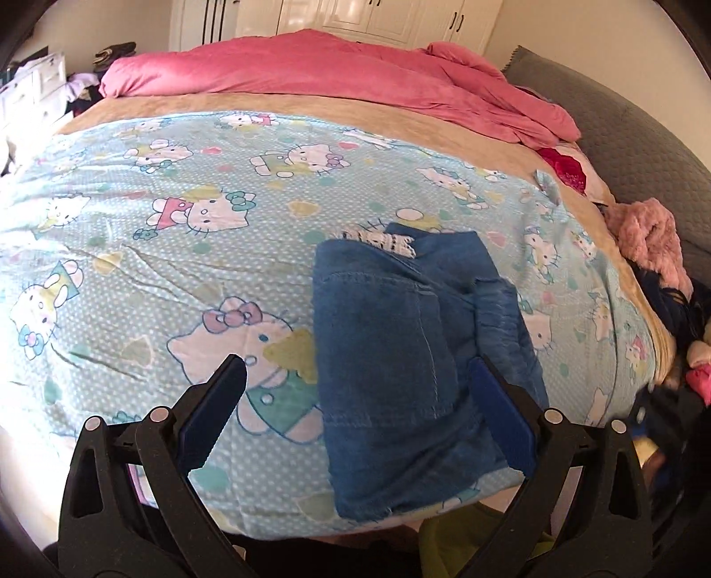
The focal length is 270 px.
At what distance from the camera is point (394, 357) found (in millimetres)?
152

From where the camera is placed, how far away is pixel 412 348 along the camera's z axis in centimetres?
15.5

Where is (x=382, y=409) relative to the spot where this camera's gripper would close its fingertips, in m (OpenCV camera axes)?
(0.015, 0.033, 0.005)

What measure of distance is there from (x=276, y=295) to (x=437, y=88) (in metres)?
0.838

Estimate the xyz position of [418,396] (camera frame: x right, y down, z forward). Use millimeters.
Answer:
(35, 63, 141)

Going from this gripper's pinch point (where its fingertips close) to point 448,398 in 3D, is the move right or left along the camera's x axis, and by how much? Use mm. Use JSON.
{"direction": "right", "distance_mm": 53}

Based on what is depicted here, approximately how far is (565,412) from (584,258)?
13.71 inches

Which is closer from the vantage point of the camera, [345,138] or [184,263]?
[184,263]

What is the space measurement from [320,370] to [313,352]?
29mm

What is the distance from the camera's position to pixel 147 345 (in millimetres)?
153

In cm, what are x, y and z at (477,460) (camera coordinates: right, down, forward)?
(7.0, 10.2, 12.2)

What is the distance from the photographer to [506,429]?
0.070 meters

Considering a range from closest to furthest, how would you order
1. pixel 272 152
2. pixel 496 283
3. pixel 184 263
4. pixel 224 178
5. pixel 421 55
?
1. pixel 496 283
2. pixel 184 263
3. pixel 224 178
4. pixel 272 152
5. pixel 421 55

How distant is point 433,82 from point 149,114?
798 mm

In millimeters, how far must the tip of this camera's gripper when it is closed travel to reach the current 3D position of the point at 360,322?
35

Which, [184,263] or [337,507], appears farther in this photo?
[184,263]

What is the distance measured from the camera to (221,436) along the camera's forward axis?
136 mm

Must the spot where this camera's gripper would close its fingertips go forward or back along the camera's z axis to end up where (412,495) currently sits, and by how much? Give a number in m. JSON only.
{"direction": "back", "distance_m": 0.025}

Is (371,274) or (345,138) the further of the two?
(345,138)

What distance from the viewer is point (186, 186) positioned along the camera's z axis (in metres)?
0.266

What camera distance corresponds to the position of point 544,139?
830 mm

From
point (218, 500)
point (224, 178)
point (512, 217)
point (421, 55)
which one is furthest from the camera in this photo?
point (421, 55)

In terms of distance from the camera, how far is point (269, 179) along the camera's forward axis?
0.304 m

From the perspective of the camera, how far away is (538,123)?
2.598 feet

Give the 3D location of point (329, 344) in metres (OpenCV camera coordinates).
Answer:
(-0.016, 0.037, 0.163)

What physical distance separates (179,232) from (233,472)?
0.712 feet

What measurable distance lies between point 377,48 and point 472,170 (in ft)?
2.735
